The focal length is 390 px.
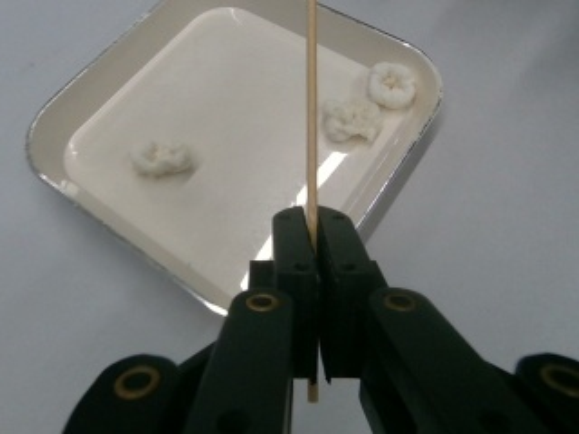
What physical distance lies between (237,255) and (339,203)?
0.050 meters

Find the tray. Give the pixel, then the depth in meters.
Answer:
(51, 136), 0.177 meters

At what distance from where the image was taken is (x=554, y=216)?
17.4cm

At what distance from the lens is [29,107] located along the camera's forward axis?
199 millimetres

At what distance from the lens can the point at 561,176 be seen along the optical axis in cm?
18.2

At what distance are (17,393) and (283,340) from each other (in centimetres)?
14.2

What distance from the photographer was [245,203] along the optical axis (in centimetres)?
17.4

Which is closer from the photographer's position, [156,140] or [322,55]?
[156,140]

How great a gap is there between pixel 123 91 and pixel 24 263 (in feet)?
0.318

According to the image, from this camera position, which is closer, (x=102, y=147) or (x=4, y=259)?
(x=4, y=259)

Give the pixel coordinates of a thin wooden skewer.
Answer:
(312,109)

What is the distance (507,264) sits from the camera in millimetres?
165

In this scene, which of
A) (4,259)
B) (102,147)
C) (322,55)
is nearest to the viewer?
(4,259)

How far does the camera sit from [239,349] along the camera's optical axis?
0.195 ft

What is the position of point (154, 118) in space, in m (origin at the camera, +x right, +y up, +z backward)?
(-0.067, 0.049, -0.192)

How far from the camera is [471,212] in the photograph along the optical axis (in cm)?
17.5

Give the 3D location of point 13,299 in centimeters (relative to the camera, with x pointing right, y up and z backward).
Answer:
(-11.7, -3.5, -15.9)

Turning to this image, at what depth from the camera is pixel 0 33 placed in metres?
0.220

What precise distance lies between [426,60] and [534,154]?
66 millimetres
